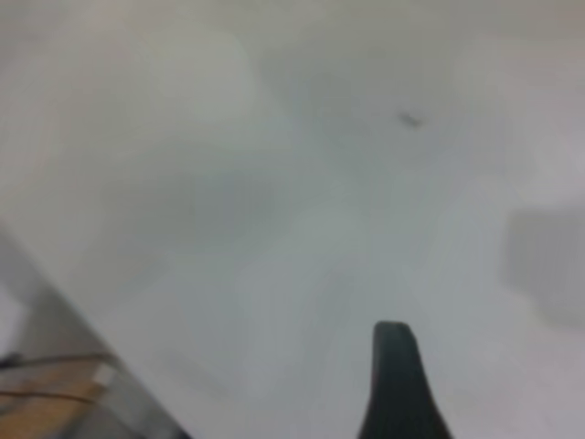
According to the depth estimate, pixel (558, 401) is 25 centimeters from the camera.
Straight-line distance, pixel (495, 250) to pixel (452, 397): 8 centimeters.
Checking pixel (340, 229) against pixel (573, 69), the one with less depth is pixel (573, 69).
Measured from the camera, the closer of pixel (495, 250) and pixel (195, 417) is pixel (495, 250).
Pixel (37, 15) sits 41 centimeters from the camera.
